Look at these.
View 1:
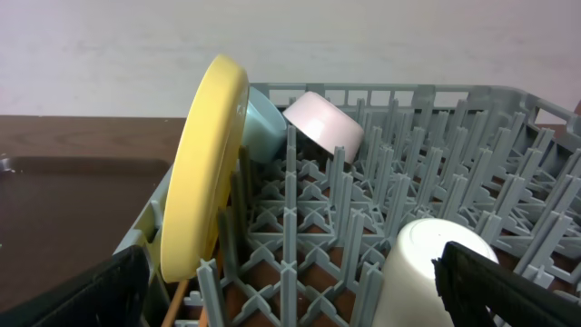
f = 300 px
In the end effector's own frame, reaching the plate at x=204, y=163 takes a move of 4.8 centimetres to the left, 0.0 centimetres up and 8.1 centimetres forward.
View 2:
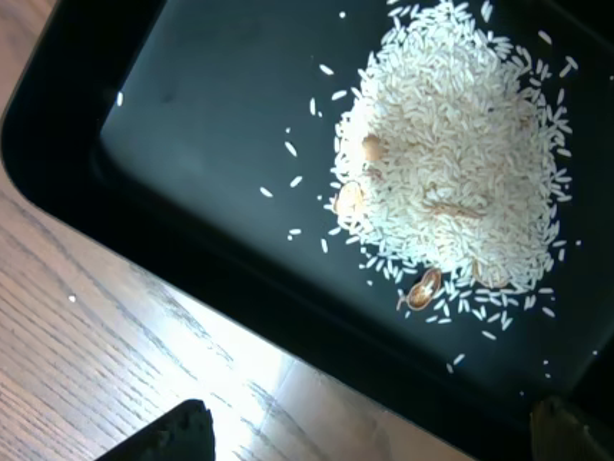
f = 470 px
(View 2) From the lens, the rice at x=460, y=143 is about 19.8 centimetres away.
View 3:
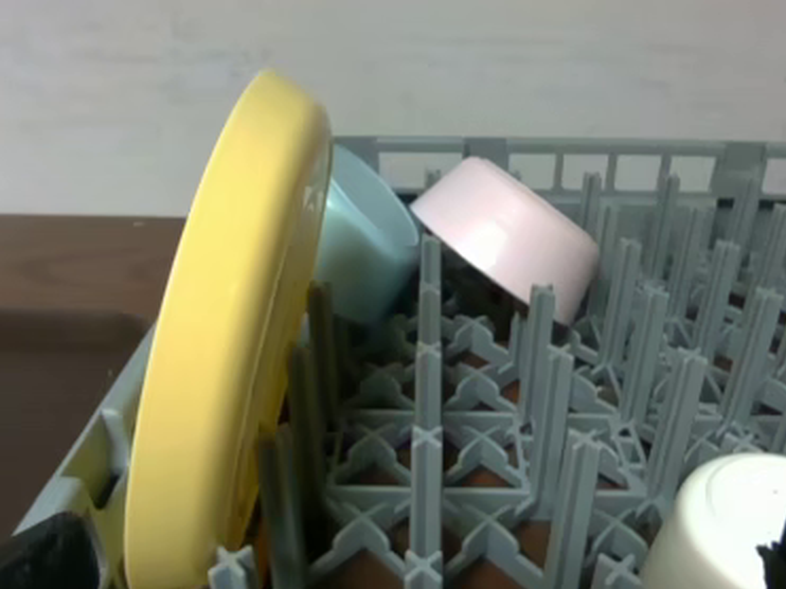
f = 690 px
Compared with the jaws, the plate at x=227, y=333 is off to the left.
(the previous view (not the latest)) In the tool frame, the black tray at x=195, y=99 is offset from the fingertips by 7.4 centimetres to the left, 4.6 centimetres up and 13.7 centimetres forward.
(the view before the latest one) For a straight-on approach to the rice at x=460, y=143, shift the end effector 3.9 centimetres to the right and 2.9 centimetres up.
